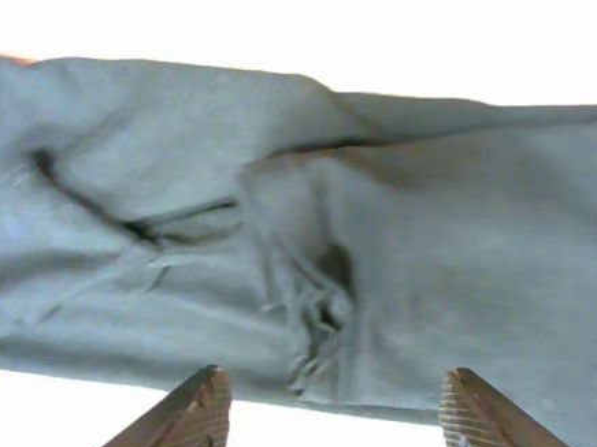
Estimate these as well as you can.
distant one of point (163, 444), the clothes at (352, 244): clothes at (352, 244)
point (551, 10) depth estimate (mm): 173
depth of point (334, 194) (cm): 21
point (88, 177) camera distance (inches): 10
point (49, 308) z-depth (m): 0.28
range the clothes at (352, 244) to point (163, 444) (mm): 166
